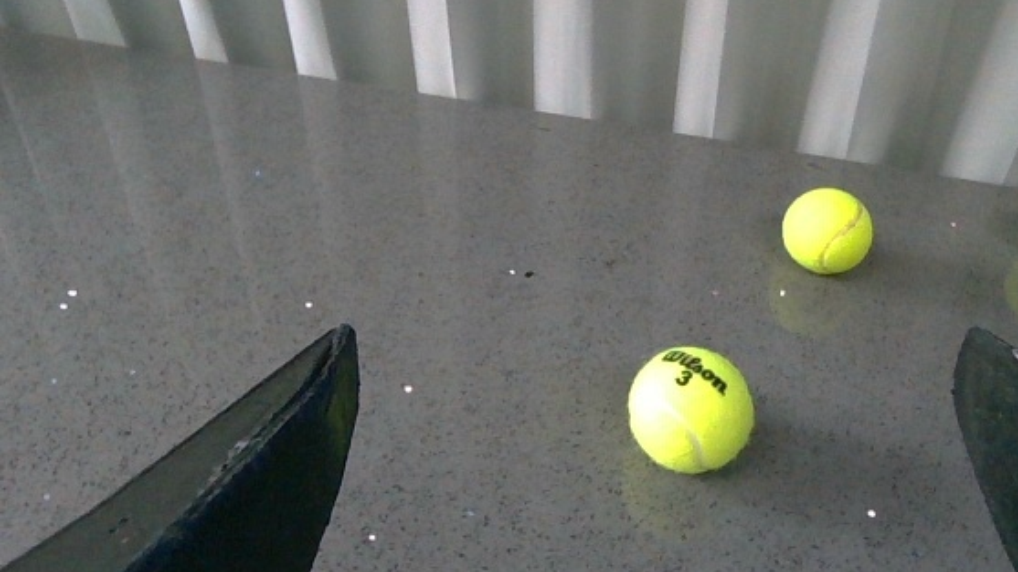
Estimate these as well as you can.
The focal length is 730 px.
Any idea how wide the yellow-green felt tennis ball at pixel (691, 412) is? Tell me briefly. 2.6 inches wide.
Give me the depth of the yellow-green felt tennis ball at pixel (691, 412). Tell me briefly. 14.8 inches, roughly.
